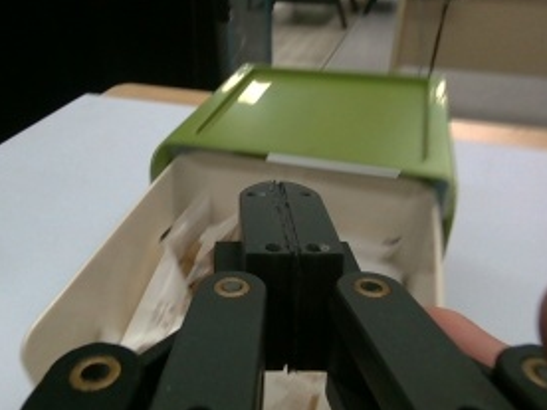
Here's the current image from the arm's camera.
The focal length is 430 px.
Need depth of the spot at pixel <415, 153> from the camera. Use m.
0.207 m

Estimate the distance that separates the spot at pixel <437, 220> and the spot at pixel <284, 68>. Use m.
0.165 m

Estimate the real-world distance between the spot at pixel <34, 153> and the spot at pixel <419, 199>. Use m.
0.429 m

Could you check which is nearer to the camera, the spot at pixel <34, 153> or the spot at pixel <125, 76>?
The spot at pixel <34, 153>

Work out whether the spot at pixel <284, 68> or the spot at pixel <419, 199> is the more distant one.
The spot at pixel <284, 68>

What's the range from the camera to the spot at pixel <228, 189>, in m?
0.236 m

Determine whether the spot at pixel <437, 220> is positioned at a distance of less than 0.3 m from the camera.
Yes

